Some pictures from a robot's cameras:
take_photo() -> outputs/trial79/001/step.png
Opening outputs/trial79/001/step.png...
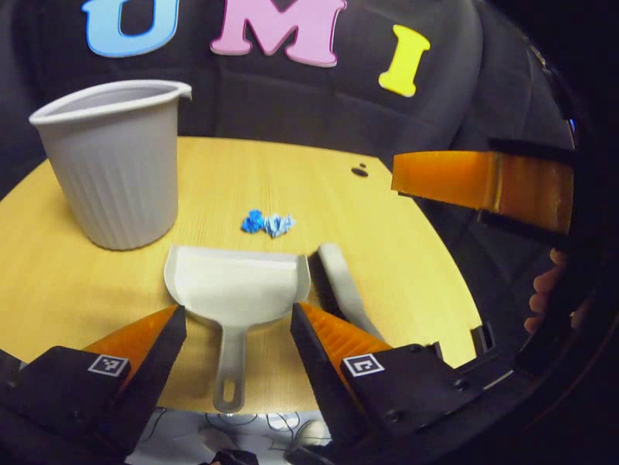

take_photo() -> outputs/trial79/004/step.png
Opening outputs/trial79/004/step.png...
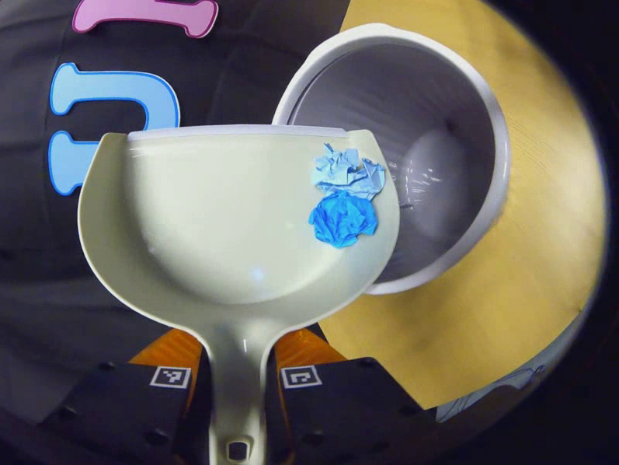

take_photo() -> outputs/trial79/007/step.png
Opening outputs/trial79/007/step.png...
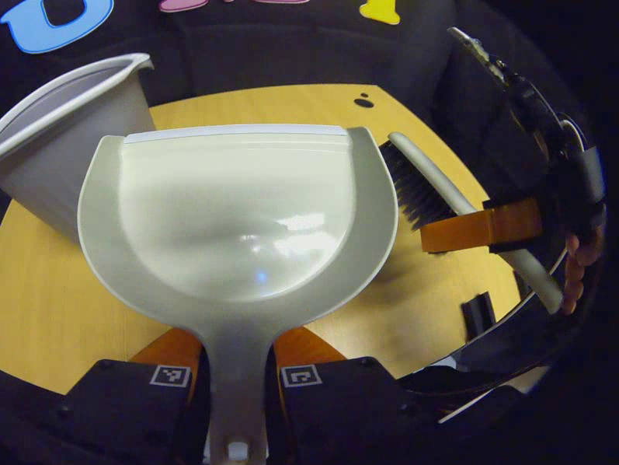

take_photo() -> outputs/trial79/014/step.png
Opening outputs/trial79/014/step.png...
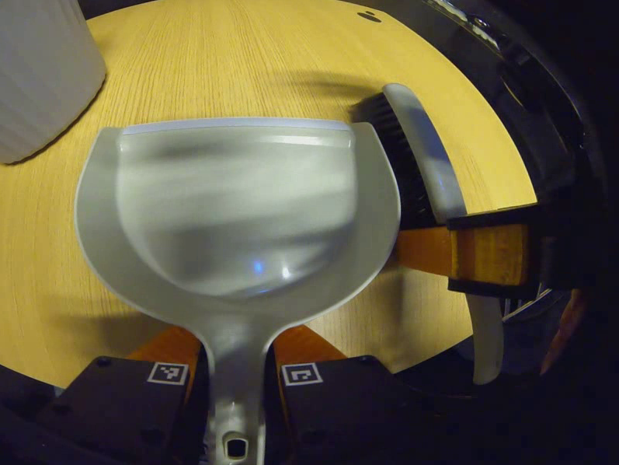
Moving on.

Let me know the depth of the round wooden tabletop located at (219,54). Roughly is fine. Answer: 0.20 m
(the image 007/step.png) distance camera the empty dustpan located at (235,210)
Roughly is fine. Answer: 0.16 m
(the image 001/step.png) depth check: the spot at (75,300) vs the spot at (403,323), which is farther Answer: the spot at (403,323)
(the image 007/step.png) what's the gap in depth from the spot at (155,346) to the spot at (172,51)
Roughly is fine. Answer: 0.28 m
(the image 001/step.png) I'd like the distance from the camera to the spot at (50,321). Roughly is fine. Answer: 0.16 m
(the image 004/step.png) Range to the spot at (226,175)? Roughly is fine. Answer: 0.17 m
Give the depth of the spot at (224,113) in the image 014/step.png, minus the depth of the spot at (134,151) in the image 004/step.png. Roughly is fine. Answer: 0.03 m
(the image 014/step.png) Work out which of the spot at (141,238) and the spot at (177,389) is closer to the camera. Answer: the spot at (177,389)
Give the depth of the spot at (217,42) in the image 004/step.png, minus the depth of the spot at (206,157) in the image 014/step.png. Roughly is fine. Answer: 0.18 m
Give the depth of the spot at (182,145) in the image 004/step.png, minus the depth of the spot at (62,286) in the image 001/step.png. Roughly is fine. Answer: -0.04 m
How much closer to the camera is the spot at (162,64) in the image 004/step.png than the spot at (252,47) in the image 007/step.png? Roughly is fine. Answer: 0.13 m
